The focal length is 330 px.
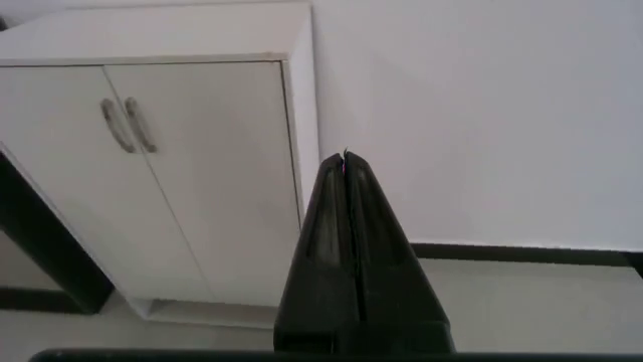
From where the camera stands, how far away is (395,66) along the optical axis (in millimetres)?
819

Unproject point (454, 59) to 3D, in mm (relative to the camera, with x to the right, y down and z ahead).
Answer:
(330, -286, 794)

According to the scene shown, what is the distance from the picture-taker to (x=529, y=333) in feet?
3.24

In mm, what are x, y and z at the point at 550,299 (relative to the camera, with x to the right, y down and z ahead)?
(752, 391, 1058)

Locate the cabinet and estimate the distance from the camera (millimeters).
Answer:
(172, 151), 631 millimeters

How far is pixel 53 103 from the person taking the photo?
569 millimetres

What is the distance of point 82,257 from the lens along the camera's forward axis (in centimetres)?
111.4

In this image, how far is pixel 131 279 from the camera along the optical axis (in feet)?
3.44

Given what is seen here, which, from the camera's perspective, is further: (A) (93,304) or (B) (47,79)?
(A) (93,304)

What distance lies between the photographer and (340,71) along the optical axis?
0.82 metres

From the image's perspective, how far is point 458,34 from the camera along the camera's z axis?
0.76 m

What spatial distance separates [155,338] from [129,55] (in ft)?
2.83

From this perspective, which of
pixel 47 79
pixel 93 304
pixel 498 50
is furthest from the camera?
pixel 93 304

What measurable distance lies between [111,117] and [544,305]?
4.234 feet

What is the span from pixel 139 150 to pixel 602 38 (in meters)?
1.02

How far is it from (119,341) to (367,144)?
36.73 inches

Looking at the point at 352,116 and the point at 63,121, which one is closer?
the point at 63,121

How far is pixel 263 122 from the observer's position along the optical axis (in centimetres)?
56.3
